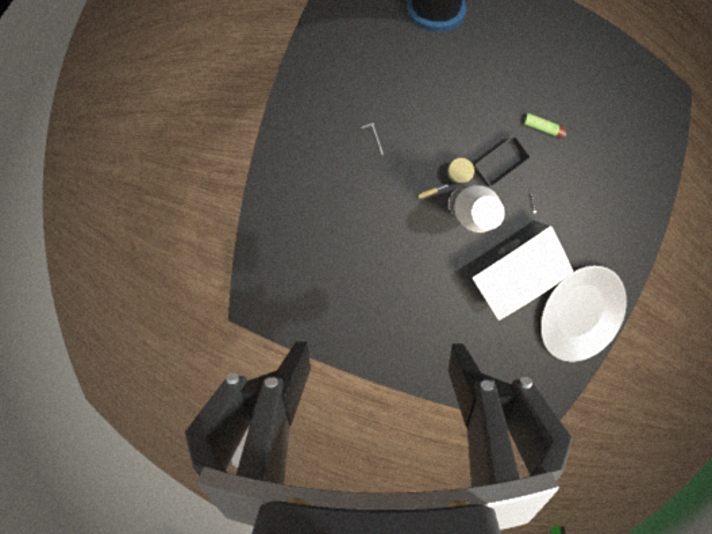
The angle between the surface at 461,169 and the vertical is 90 degrees.
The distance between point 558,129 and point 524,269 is 21.5 cm.
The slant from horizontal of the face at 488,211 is 0 degrees.
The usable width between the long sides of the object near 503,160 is 3.6 cm.
